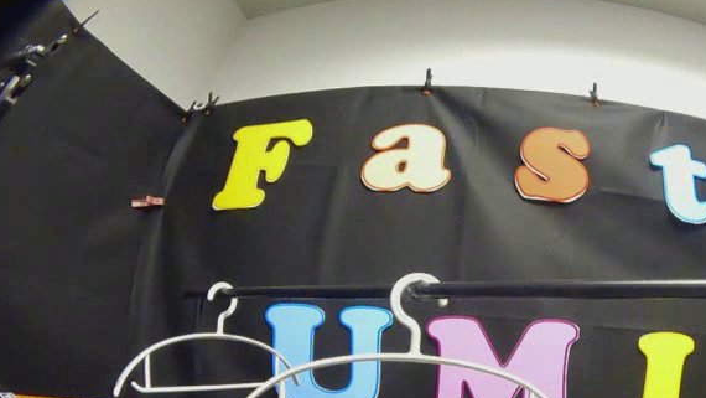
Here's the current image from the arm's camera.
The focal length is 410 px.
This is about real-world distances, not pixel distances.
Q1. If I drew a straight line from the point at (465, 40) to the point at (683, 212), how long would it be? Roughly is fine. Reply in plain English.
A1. That's roughly 107 centimetres.

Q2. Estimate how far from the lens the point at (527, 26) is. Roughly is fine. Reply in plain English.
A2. Looks like 143 centimetres.

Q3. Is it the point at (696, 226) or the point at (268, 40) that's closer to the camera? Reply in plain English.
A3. That's the point at (696, 226).

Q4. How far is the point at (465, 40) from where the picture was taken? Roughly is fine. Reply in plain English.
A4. Looks like 142 centimetres.

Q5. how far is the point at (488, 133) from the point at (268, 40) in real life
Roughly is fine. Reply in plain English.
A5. Looks like 112 centimetres.

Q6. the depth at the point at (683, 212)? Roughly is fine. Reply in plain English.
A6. About 80 centimetres.

